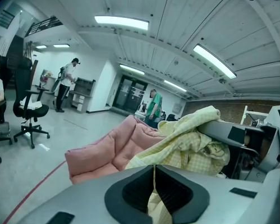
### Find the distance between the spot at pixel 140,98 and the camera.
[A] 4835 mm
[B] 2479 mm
A

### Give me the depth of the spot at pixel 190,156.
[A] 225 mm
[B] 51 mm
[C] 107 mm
C

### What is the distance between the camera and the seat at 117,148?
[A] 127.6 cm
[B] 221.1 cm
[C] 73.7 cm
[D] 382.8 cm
C

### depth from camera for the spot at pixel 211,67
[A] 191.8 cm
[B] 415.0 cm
A

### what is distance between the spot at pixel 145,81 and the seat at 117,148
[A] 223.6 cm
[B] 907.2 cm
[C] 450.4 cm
C

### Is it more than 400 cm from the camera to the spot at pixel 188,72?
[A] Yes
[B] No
B

